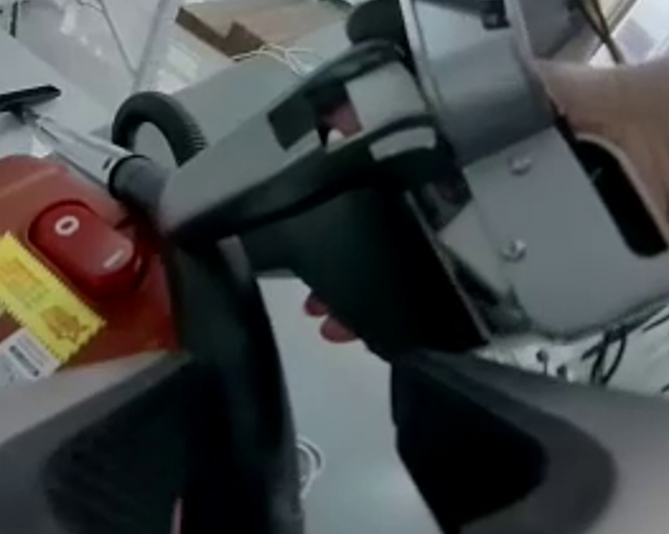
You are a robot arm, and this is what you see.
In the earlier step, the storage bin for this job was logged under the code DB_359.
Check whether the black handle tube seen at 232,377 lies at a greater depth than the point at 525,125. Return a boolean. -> True
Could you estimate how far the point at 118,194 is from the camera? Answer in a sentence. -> The camera is 8 inches from the point at 118,194.
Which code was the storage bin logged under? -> DB_359
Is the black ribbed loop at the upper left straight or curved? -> It is curved into an arch.
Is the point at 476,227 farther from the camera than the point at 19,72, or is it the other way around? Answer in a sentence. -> It's the point at 19,72.
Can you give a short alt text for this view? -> Gripper near black tubing and a red casing
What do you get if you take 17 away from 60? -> 43
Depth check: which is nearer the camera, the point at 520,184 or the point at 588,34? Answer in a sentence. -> The point at 520,184 is nearer.
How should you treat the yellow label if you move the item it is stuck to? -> Avoid scraping or peeling it.
